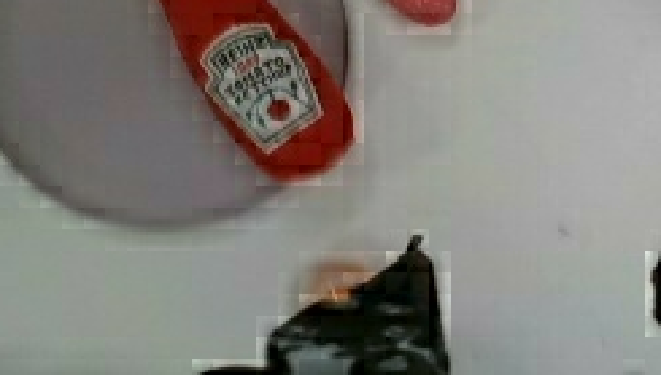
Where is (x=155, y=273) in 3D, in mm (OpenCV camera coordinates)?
(-117, 57, 572)

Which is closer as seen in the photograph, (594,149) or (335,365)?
(335,365)

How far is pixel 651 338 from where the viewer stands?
55.0cm

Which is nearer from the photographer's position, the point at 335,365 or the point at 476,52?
the point at 335,365

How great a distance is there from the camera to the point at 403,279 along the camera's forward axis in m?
0.144

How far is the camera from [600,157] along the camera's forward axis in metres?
0.549

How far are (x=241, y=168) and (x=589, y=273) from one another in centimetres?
24.2

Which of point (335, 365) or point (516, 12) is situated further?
point (516, 12)

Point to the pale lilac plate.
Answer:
(58,74)

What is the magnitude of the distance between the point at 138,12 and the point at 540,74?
0.877ft

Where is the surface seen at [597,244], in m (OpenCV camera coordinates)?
(0.179, 0.038, 0.552)

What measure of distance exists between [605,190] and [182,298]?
0.293 metres

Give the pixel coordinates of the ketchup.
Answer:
(244, 63)

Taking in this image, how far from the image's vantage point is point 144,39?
0.541 metres

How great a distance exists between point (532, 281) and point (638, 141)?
0.118m

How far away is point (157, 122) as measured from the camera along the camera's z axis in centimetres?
54.7

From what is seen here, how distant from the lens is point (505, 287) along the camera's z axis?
55.5 centimetres

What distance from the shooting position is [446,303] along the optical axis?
557 mm

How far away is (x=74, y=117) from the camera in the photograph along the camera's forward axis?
1.789 ft
